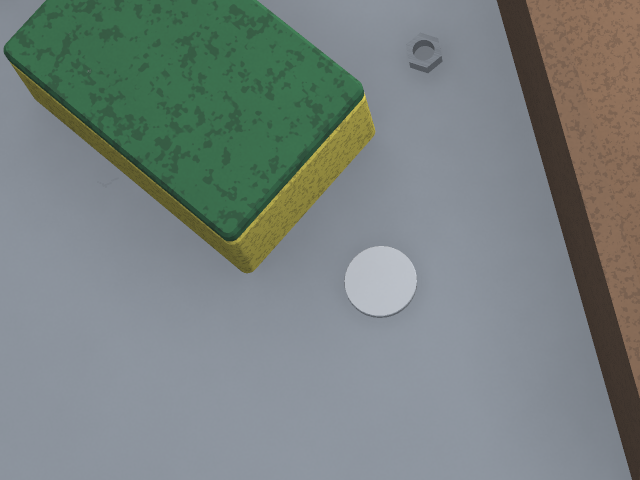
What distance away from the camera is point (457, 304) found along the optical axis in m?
0.690

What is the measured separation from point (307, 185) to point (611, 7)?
0.343 feet

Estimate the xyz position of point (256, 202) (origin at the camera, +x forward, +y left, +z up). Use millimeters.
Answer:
(664, 17, 10)

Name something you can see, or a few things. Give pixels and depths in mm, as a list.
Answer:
- nut [419, 43]: 710 mm

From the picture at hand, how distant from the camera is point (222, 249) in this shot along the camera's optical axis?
0.688 m

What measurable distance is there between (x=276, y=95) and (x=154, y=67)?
36 millimetres

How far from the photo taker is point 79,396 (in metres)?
0.695

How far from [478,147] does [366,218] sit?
3.8 centimetres

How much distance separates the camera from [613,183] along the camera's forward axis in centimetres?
69.1

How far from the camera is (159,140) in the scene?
67.2 centimetres

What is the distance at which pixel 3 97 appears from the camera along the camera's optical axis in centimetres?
72.4

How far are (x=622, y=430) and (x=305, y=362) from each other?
94 mm

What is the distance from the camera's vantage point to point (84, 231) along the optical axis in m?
0.709

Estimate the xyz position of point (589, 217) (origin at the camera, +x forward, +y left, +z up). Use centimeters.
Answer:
(56.8, -6.3, 0.5)

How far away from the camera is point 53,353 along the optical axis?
700 mm
